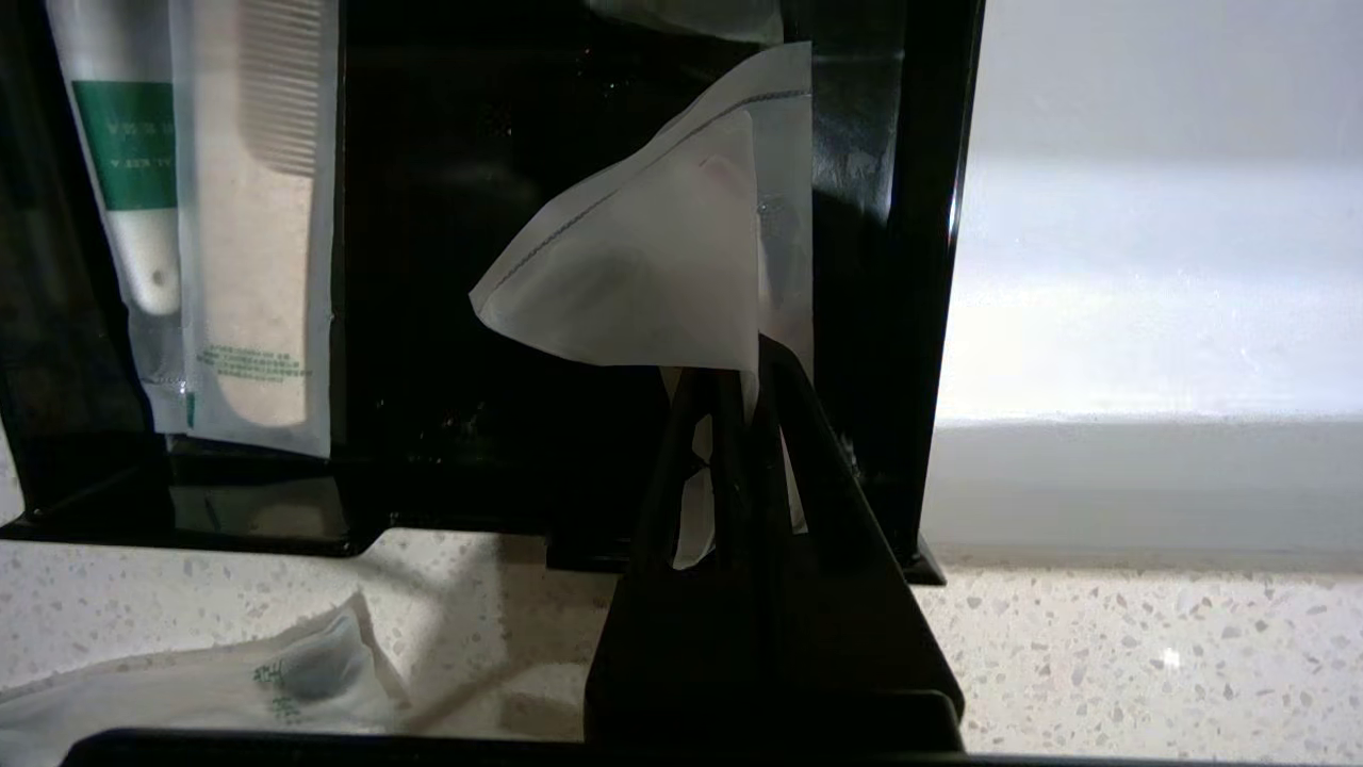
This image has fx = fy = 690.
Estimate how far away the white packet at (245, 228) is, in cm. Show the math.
True size ≈ 3.6 cm
Endpoints: (180, 228), (332, 228)
Size in pixels = 332 − 180 = 152 px
Distance from the camera = focal length × true size ÷ size in pixels = 690 × 3.6 ÷ 152 = 16.3 cm
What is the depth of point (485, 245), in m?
0.174
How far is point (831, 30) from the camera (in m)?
0.154
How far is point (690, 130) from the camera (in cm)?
12.6
